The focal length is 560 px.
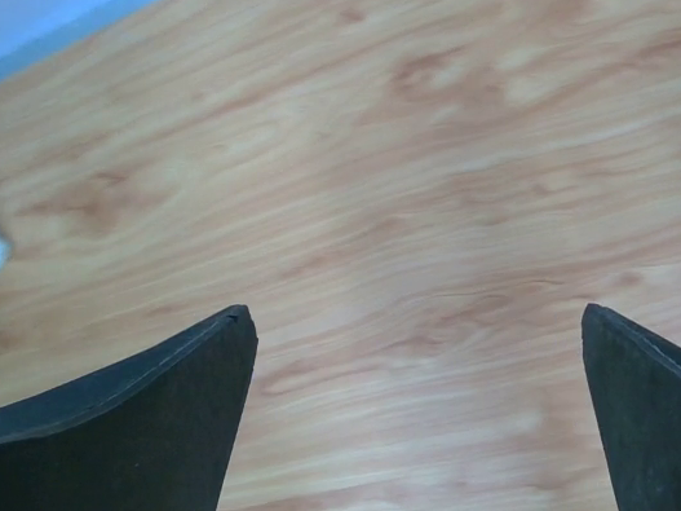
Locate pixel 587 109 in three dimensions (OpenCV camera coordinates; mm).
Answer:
(166, -98, 352)

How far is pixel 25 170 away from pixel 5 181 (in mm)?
26

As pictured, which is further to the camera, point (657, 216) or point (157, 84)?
point (157, 84)

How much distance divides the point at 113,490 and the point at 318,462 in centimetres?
36.1

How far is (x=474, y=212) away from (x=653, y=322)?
13.8cm

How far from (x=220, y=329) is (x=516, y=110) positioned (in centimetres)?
30.6

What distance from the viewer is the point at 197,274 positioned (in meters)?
0.478

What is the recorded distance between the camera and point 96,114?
1.729 feet

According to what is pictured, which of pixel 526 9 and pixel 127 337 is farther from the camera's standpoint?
pixel 127 337

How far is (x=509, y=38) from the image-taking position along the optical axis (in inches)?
14.78

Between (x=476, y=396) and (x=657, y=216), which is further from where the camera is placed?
(x=476, y=396)

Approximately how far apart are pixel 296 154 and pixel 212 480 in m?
0.342

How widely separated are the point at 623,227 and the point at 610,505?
182 millimetres

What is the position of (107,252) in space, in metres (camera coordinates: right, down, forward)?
(-0.200, -0.002, 0.517)

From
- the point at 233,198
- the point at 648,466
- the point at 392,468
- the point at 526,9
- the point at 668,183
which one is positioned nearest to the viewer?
the point at 648,466

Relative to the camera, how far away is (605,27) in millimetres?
349

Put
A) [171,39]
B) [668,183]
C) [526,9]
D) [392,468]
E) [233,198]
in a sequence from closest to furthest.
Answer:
1. [668,183]
2. [526,9]
3. [392,468]
4. [233,198]
5. [171,39]

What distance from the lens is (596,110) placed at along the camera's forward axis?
350 millimetres

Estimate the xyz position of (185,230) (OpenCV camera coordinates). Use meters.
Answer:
(-0.126, -0.020, 0.484)

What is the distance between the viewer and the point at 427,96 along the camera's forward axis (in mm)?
399

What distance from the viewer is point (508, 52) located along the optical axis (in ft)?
1.231

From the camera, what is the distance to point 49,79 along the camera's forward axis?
551mm

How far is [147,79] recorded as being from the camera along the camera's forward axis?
0.504 metres
